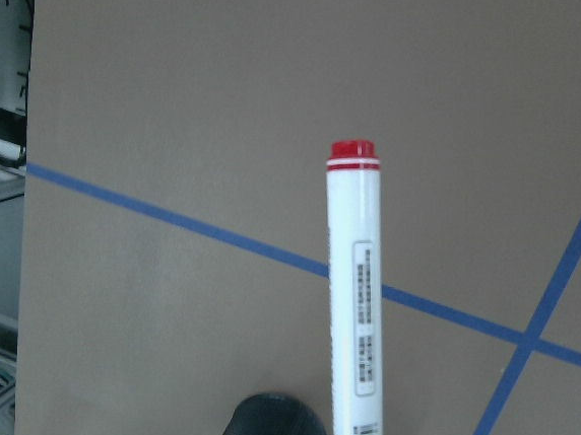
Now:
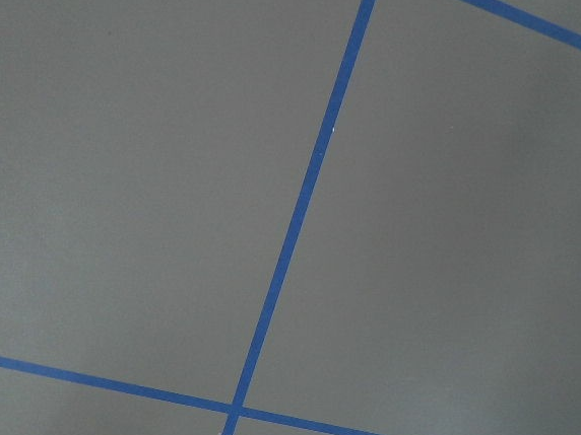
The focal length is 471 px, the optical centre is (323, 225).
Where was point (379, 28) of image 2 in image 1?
out of view
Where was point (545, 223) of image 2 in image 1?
out of view
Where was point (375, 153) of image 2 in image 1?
out of view
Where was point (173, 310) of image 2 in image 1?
[462, 194]
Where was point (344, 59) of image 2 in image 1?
out of view
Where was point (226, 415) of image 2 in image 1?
[515, 346]
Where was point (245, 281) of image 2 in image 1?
[571, 155]
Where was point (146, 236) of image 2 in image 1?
[440, 87]
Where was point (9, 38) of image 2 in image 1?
out of view
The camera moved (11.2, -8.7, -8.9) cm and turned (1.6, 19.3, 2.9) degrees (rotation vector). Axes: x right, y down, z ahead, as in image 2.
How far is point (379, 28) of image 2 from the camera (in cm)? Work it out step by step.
Same point in image 1: out of view, so can't triangulate
Estimated depth: about 36.3 cm
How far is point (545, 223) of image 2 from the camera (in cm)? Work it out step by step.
Same point in image 1: out of view, so can't triangulate
Estimated depth: about 42.2 cm
